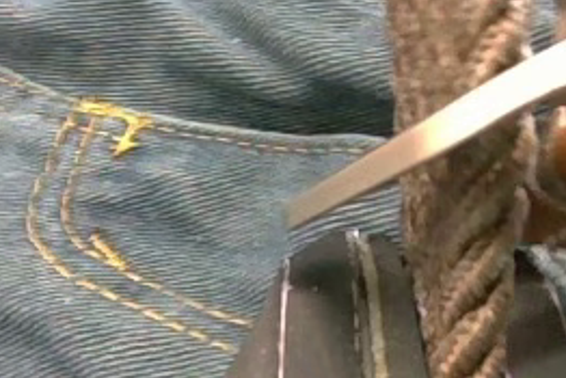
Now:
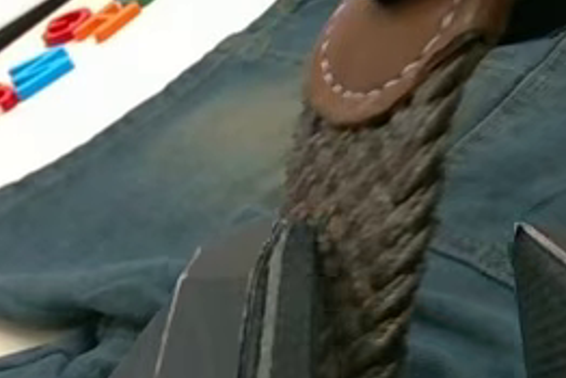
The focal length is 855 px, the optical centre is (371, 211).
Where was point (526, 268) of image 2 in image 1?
on the gripper
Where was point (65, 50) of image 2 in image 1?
out of view
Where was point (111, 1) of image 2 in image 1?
out of view
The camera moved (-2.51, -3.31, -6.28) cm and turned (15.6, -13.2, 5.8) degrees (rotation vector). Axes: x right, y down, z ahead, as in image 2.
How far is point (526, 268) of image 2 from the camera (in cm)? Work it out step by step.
Match in image 1: it moves with the camera, so can't triangulate
Depth by eye ≈ 9.8 cm
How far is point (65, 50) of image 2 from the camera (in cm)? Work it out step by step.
Match in image 1: out of view, so can't triangulate
Depth by eye ≈ 62.3 cm
